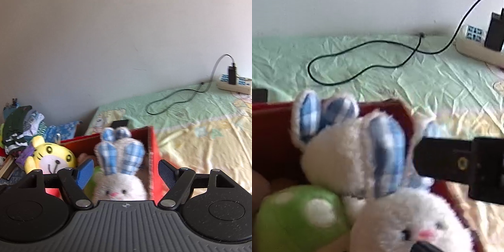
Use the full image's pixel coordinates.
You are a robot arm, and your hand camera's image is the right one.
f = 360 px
The depth of the point at (319, 181) is 26.2 cm.
Between the green spotted toy at (297, 235) and the point at (412, 124), the nearer to the camera turns out to be the green spotted toy at (297, 235).
The depth of the point at (354, 175) is 25.1 cm.
